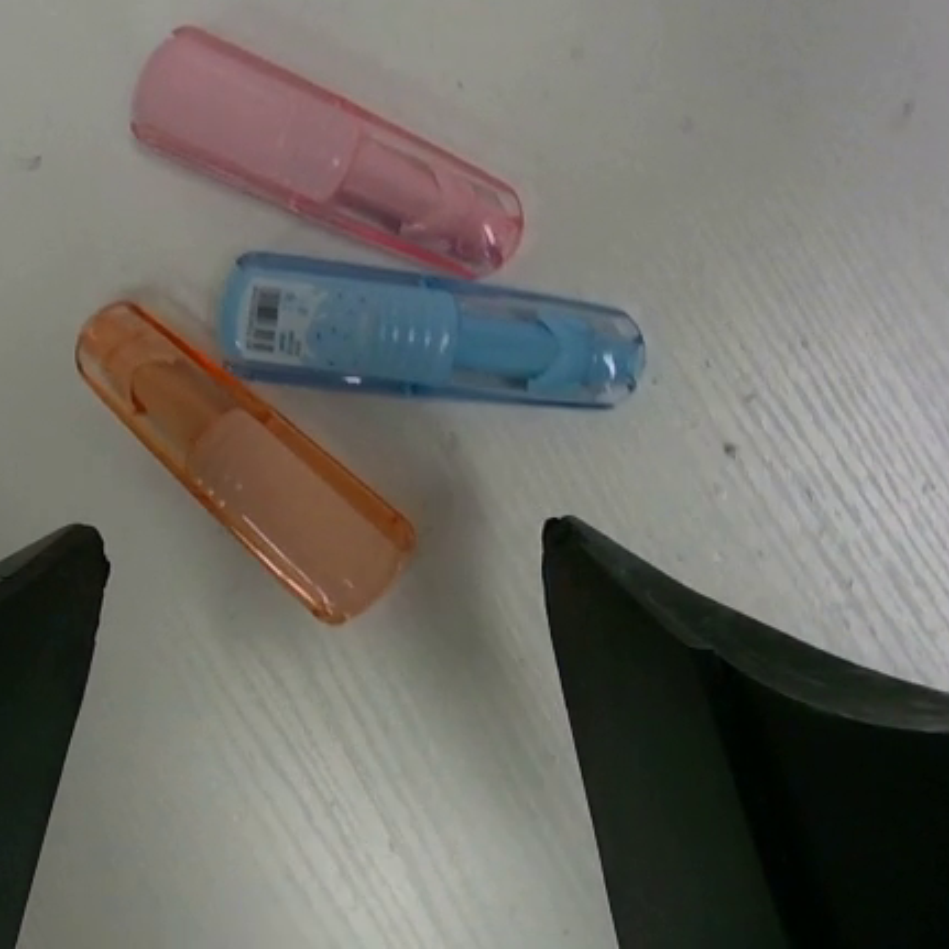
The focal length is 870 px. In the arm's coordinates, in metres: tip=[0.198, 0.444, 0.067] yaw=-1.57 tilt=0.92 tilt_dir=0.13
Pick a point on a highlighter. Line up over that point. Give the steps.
Highlighter: pixel (311, 520)
Where the gripper would land: (350, 526)
Offset right in the image ~ -0.008 m
Offset up in the image ~ 0.001 m
Image right, in the arm's axes = (cos(yaw), sin(yaw)) = (cos(-1.57), sin(-1.57)) = (0.001, -1.000)
Image up, in the arm's axes = (-sin(yaw), cos(yaw)) = (1.000, 0.001)
Move = offset right * image right + offset up * image up = -0.008 * (0.001, -1.000) + 0.001 * (1.000, 0.001) = (0.001, 0.008) m
New position = tip + move = (0.198, 0.444) + (0.001, 0.008) = (0.199, 0.452) m
Length of the move = sqrt(0.001**2 + 0.008**2) = 0.008 m
Lined up to begin with (within 0.02 m)? 0.008 < 0.02, so yes
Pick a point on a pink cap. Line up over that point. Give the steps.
Pink cap: pixel (223, 111)
Where the gripper would land: (350, 526)
Offset right in the image ~ -0.024 m
Offset up in the image ~ 0.084 m
Image right, in the arm's axes = (cos(yaw), sin(yaw)) = (cos(-1.57), sin(-1.57)) = (0.001, -1.000)
Image up, in the arm's axes = (-sin(yaw), cos(yaw)) = (1.000, 0.001)
Move = offset right * image right + offset up * image up = -0.024 * (0.001, -1.000) + 0.084 * (1.000, 0.001) = (0.084, 0.024) m
New position = tip + move = (0.198, 0.444) + (0.084, 0.024) = (0.282, 0.468) m
Length of the move = sqrt(0.084**2 + 0.024**2) = 0.087 m
Lined up to begin with (within 0.02 m)? 0.087 >= 0.02, so no
